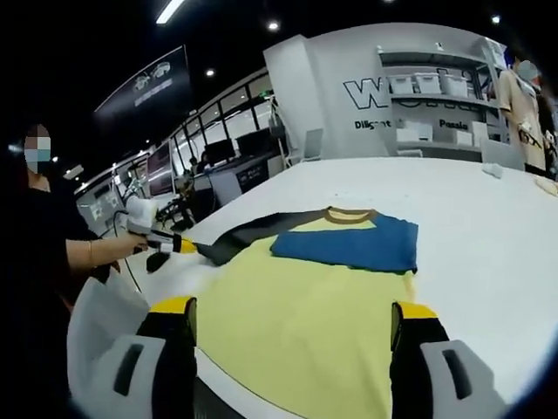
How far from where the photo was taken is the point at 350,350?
0.167 meters

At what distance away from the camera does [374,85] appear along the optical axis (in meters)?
1.831

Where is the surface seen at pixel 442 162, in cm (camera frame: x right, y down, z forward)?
(78.4, -28.6, 66.7)

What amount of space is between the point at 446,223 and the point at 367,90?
8.272ft

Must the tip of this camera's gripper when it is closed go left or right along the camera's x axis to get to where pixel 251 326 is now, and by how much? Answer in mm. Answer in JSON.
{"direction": "left", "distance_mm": 66}

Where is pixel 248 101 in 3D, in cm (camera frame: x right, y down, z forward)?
(-87.1, -253.8, 334.8)

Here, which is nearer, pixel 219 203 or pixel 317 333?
pixel 317 333

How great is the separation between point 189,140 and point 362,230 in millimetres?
6037

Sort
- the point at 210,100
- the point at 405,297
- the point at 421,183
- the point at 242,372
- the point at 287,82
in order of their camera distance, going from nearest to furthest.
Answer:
the point at 242,372 < the point at 405,297 < the point at 421,183 < the point at 287,82 < the point at 210,100

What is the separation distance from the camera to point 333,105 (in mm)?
2265

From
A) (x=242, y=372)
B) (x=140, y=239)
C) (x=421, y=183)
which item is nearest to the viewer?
(x=242, y=372)

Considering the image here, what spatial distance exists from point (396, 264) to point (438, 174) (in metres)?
0.588

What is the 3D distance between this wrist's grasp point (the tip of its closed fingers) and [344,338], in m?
0.122

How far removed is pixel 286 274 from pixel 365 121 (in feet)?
8.551

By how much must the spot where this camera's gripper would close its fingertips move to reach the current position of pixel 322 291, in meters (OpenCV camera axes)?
(0.039, 0.056, 0.137)

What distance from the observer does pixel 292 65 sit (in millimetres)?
2008

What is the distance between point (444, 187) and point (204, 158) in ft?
10.673

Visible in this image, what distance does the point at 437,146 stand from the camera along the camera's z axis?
137.2 centimetres

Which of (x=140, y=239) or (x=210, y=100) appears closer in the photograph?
(x=140, y=239)

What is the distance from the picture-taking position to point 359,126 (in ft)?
7.406

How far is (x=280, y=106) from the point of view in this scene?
2405 millimetres

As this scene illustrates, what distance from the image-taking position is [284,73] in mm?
2125

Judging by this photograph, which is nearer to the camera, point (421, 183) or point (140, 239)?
point (140, 239)

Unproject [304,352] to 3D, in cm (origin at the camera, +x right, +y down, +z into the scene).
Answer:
(1.9, 16.2, 18.1)

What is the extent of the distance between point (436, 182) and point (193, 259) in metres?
0.825

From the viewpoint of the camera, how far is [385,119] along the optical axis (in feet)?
6.600

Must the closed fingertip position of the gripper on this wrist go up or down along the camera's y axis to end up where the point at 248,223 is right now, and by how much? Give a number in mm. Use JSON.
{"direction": "up", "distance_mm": 43}
